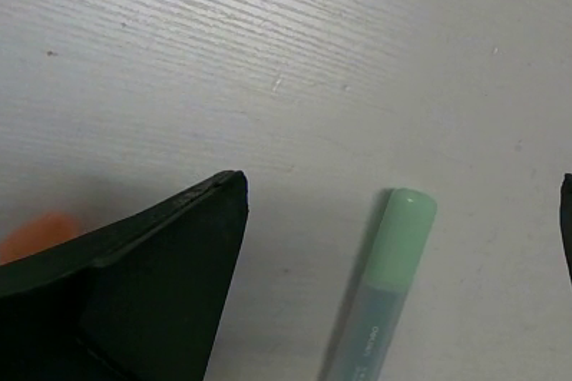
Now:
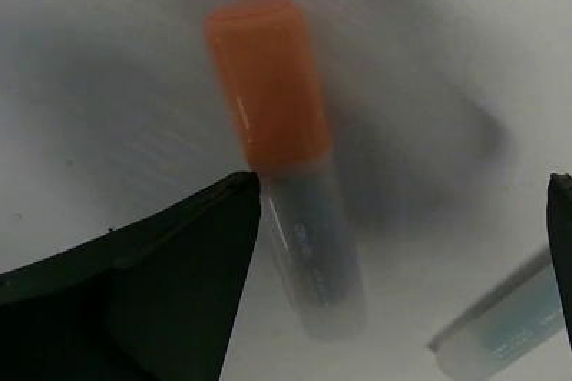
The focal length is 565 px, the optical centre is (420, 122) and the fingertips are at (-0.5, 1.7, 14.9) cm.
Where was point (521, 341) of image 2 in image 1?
[360, 379]
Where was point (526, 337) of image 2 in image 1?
[362, 373]
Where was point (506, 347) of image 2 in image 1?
out of view
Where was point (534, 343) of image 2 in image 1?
[371, 374]
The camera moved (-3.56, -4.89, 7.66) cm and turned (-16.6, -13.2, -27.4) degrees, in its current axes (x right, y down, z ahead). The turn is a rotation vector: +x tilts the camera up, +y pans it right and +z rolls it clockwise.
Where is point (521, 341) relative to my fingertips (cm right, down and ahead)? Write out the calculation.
Match in image 1: (360, 379)
Lens distortion: small
With the camera's turn undone = (360, 379) rotated by (16.6, 13.2, 27.4) degrees = (421, 182)
Disparity in y = 182 - 341 = -159 px
Pixels from centre = 182 - 122 = 60 px
Depth = (focal length * move down - pixels from centre * move ahead) / disparity = (565 * (-4.89) - 60 * 7.66) / (-159) = (-2762.85 - 459.6) / (-159) = -3222.45 / (-159) = 20.3 cm
Right of the camera = (x - centre x) * depth / focal length = (521 - 420) * 20.3 / 565 = 3.6 cm
Down from the camera = (y - centre y) * depth / focal length = (341 - 122) * 20.3 / 565 = 7.9 cm
Offset = (right, down, depth) - fingertips = (3.6, 7.9, 20.3) - (-0.5, 1.7, 14.9) = (4.1, 6.2, 5.4) cm
Is that point where the fingertips would close? no
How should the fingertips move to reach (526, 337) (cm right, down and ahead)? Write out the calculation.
Match in image 1: (362, 373)
Lens distortion: small
With the camera's turn undone = (362, 373) rotated by (16.6, 13.2, 27.4) degrees = (425, 178)
Disparity in y = 178 - 337 = -159 px
Pixels from centre = 178 - 122 = 56 px
Depth = (focal length * move down - pixels from centre * move ahead) / disparity = (565 * (-4.89) - 56 * 7.66) / (-159) = (-2762.85 - 428.96) / (-159) = -3191.81 / (-159) = 20.1 cm
Right of the camera = (x - centre x) * depth / focal length = (526 - 420) * 20.1 / 565 = 3.8 cm
Down from the camera = (y - centre y) * depth / focal length = (337 - 122) * 20.1 / 565 = 7.6 cm
Offset = (right, down, depth) - fingertips = (3.8, 7.6, 20.1) - (-0.5, 1.7, 14.9) = (4.3, 5.9, 5.2) cm
Is that point where the fingertips would close? no
